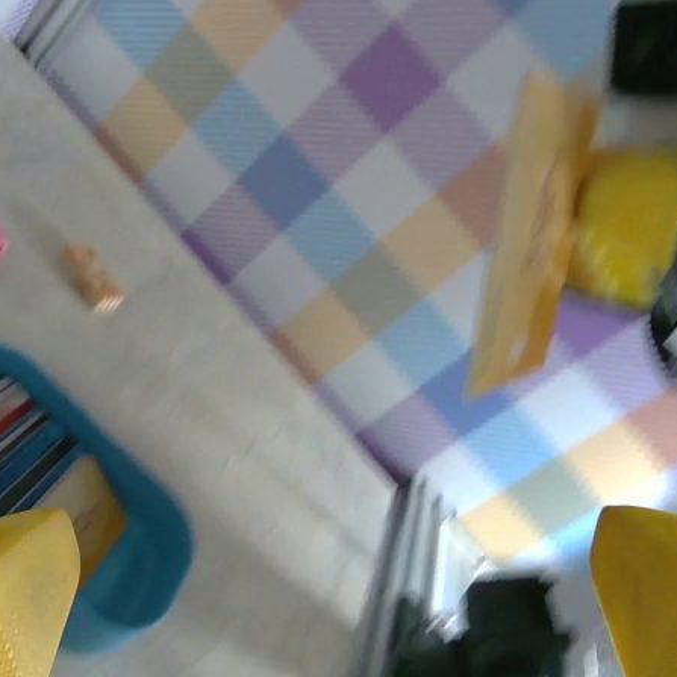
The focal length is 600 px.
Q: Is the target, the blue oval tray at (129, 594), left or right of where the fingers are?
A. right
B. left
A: B.
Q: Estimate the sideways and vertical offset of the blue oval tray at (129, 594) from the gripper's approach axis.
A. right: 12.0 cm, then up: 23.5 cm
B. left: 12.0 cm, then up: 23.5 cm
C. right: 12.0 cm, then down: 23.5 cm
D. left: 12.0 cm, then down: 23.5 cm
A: D.
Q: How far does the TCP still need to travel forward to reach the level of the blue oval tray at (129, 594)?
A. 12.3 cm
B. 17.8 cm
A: B.
